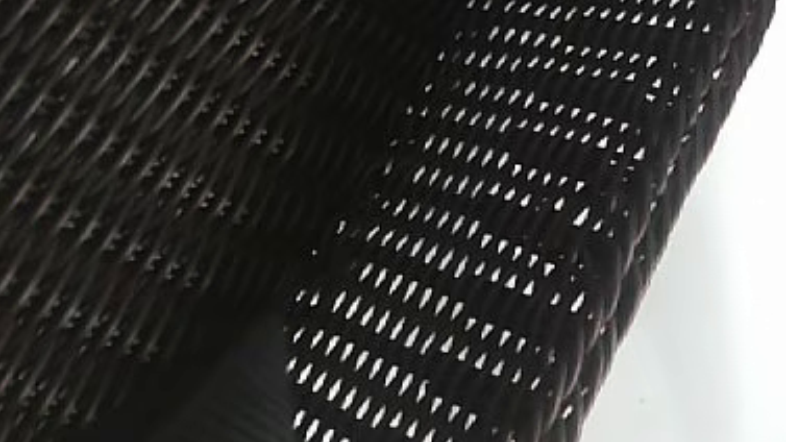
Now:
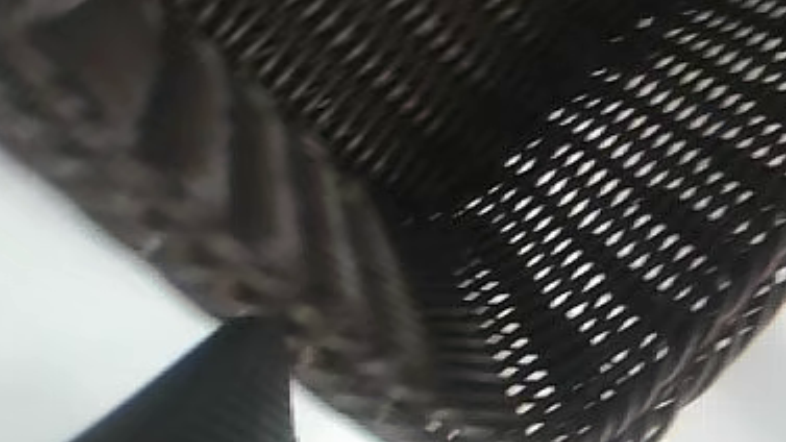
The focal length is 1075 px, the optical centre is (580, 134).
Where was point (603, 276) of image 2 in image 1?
out of view
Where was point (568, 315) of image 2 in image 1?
out of view
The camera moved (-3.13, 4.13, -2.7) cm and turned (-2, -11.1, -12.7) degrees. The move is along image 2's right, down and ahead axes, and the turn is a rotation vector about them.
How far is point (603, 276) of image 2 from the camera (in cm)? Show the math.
Match in image 1: out of view, so can't triangulate
Estimated depth: about 28.8 cm
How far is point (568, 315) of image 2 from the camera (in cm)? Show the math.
Match in image 1: out of view, so can't triangulate
Estimated depth: about 28.1 cm
